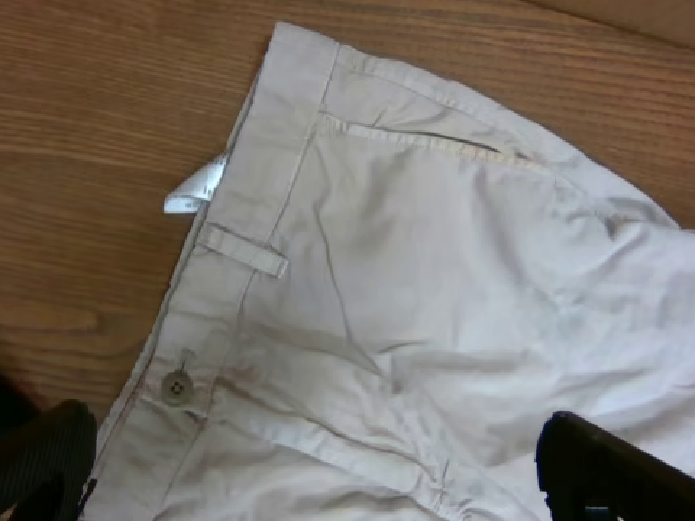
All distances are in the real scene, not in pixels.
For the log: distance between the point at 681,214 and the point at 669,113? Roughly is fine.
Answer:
0.07 metres
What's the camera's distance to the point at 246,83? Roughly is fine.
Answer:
0.29 metres
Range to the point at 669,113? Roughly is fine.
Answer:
0.34 metres
